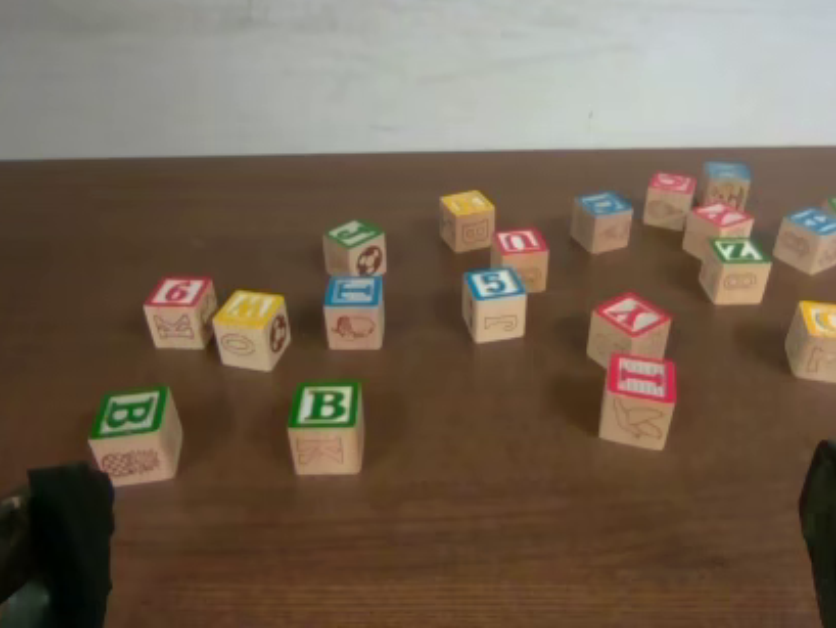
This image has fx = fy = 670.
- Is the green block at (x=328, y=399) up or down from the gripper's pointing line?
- down
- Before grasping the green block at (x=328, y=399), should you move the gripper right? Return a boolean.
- false
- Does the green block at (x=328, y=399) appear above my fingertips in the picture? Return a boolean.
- true
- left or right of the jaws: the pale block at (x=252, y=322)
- left
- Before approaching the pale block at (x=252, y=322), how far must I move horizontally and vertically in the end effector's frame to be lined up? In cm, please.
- left: 9.8 cm, down: 11.3 cm
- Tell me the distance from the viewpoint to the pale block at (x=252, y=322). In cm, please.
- 35.4 cm
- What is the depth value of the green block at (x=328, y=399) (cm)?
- 30.2 cm
